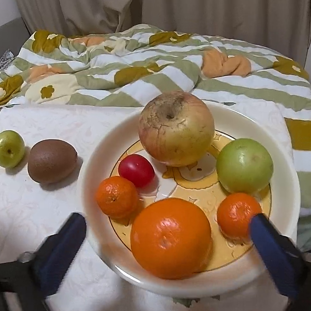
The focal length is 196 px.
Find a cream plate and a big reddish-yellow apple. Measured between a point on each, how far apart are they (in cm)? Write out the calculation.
Cream plate: at (284, 166), depth ≈ 16.3 cm
Big reddish-yellow apple: at (176, 129), depth ≈ 15.6 cm
Offset in the image plane ≈ 10.9 cm
Depth offset = 16.3 - 15.6 = 0.7 cm
Straight-line distance = √(offset in the image plane² + depth offset²) = √(10.9² + 0.7²) = 10.9 cm
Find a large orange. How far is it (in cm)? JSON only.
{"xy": [171, 238], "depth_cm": 11.5}
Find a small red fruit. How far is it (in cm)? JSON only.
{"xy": [136, 170], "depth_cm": 17.4}
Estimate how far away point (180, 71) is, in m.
0.609
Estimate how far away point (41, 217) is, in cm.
17.7
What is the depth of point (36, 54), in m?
0.834
